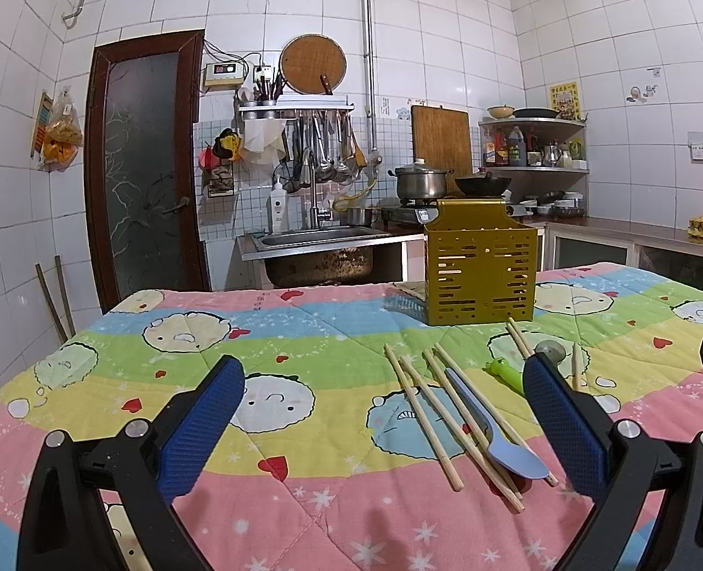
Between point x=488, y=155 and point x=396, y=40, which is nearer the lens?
point x=396, y=40
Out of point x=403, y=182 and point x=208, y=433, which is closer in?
point x=208, y=433
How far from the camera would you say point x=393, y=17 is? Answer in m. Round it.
1.6
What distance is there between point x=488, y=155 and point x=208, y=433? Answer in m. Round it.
2.3
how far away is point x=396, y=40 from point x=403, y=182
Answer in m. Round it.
1.0
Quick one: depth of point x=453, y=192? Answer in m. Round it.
1.9
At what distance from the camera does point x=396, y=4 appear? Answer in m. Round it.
1.6
